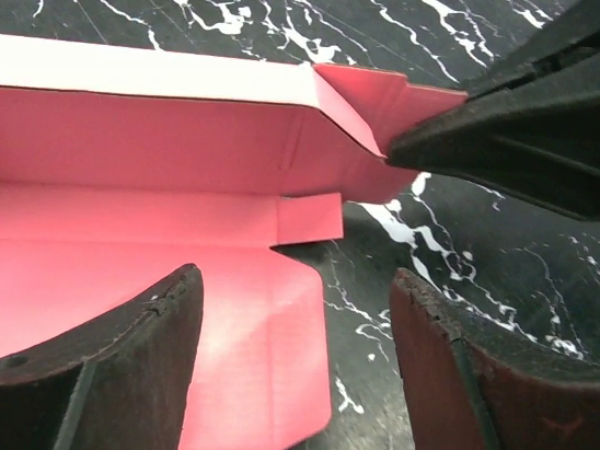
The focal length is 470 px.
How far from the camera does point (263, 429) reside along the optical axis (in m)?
0.173

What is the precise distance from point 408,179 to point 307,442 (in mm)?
111

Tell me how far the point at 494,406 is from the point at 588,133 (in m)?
0.109

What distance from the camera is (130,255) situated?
0.188 meters

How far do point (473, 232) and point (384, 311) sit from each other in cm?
6.6

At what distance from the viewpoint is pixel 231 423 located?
0.172 metres

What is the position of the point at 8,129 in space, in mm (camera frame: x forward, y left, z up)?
(154, 96, 31)

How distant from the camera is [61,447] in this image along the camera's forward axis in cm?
6.4

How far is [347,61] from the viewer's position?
0.852 ft

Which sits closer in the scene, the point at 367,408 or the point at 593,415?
the point at 593,415

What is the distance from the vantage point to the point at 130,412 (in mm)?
90

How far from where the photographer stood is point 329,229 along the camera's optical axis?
19.9cm

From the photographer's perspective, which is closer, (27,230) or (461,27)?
(27,230)

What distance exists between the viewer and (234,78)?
5.17 inches

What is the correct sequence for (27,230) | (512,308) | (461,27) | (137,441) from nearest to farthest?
(137,441)
(27,230)
(512,308)
(461,27)

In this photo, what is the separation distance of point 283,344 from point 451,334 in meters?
0.105

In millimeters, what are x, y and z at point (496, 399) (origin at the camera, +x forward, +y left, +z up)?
(70, -29, -26)

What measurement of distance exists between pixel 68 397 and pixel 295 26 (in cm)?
23.8

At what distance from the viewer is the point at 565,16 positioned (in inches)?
5.59

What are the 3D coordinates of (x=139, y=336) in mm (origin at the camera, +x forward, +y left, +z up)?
(94, 32, -22)

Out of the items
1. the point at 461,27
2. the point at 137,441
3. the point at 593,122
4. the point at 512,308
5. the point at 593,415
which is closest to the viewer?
the point at 593,415

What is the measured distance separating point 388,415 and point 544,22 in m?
0.283

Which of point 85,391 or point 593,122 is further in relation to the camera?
point 593,122
